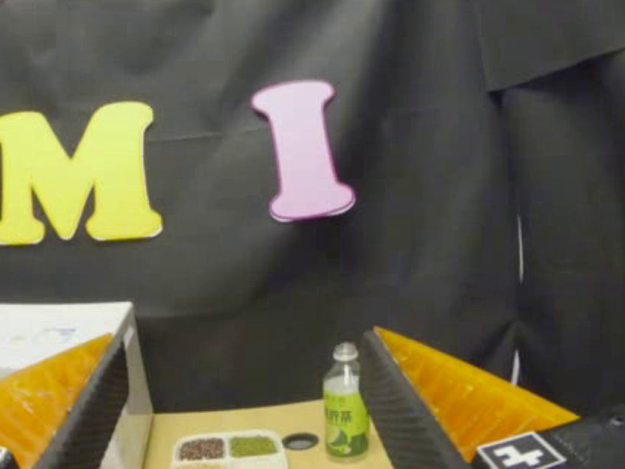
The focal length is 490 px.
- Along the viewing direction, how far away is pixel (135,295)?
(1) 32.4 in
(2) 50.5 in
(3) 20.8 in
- 1
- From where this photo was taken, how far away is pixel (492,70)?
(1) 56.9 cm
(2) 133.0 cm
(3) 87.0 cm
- 3
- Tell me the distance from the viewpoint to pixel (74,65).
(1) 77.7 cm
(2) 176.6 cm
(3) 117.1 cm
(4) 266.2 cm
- 1
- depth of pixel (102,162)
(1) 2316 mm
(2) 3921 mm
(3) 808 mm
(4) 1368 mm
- 3
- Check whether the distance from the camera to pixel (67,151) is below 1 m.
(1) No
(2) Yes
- 2
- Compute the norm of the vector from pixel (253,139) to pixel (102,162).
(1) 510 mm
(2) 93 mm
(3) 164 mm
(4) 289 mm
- 4
